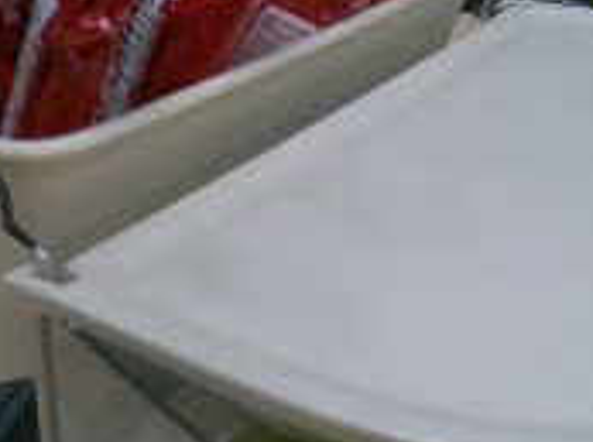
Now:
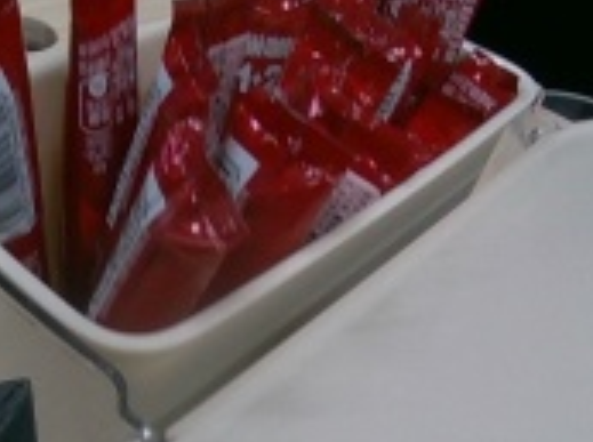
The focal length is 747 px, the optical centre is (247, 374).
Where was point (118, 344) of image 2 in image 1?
[0, 148]
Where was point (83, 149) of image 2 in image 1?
out of view
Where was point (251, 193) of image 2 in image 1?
[167, 14]
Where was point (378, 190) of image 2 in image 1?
[315, 28]
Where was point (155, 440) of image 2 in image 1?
[54, 272]
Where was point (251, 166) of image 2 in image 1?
out of view
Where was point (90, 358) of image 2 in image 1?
out of view
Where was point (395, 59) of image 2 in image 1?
out of view
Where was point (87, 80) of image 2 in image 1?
out of view
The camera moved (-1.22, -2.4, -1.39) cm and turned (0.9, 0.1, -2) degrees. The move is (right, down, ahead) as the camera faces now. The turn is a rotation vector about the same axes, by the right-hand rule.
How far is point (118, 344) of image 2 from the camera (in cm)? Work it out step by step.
In image 1: (0, 148)
Lens distortion: small
Without the rotation = (0, 148) rotated by (-0.9, -0.1, 2) degrees = (8, 152)
Parallax in y = 152 − 344 = -192 px
Pixels from centre = 152 − 374 = -222 px
Depth = (focal length × move down − pixels from centre × move ahead) / parallax = (747 × (-2.4) − (-222) × (-1.39)) / (-192) = (-1792.8 − 308.58) / (-192) = -2101.38 / (-192) = 10.9 cm
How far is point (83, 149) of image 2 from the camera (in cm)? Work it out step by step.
In image 1: out of view, so can't triangulate
Estimated depth ≈ 15.1 cm
